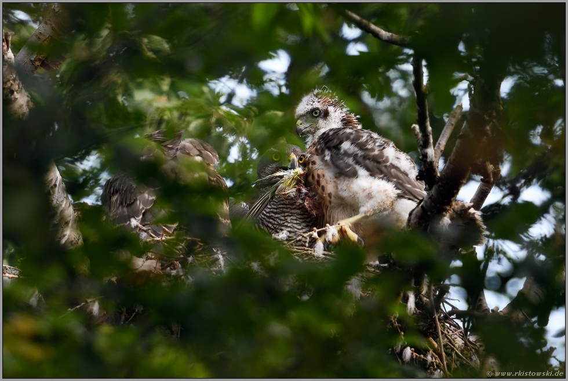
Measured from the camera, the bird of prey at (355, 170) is 44.4 inches away.
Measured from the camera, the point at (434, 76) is 19.0 inches away.
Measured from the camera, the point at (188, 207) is 20.9 inches away.
